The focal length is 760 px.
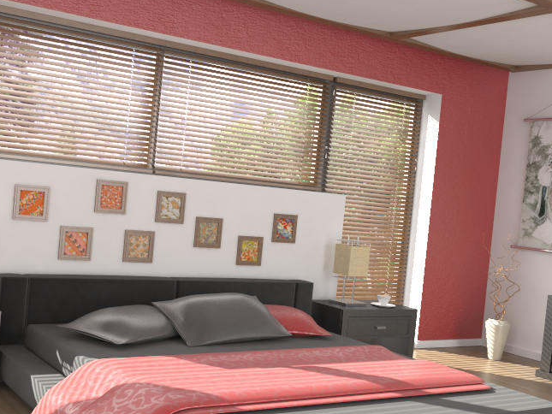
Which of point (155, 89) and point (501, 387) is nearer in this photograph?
point (501, 387)

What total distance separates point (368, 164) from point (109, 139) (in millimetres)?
2206

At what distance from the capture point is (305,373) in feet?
11.1

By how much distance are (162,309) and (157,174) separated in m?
1.22

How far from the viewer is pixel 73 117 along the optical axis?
15.4ft

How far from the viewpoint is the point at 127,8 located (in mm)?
4678

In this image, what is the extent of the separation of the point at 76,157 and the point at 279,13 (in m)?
1.75

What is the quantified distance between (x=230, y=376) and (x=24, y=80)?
240cm

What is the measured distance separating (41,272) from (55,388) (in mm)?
1275

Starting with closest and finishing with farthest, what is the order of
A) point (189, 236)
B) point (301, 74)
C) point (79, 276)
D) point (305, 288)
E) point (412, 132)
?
1. point (79, 276)
2. point (189, 236)
3. point (305, 288)
4. point (301, 74)
5. point (412, 132)

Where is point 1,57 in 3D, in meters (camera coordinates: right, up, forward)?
(-1.64, 0.89, 4.49)

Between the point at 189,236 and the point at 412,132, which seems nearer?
the point at 189,236

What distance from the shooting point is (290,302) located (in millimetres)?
5177

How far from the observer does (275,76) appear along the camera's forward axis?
5.63m

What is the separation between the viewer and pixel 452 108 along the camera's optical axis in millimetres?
6374

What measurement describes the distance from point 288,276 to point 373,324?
2.22 ft

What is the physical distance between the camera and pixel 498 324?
19.9 feet

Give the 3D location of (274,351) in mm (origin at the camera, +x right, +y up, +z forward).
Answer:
(-9, -732, 3841)

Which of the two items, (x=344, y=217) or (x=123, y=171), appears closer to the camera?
(x=123, y=171)

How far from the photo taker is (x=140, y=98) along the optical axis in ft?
16.5

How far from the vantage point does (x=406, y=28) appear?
17.4 ft

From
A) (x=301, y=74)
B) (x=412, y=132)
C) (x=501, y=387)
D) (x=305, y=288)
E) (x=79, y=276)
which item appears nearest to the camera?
(x=501, y=387)

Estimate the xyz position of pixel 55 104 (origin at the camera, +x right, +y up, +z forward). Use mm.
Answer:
(-1357, 628, 4628)
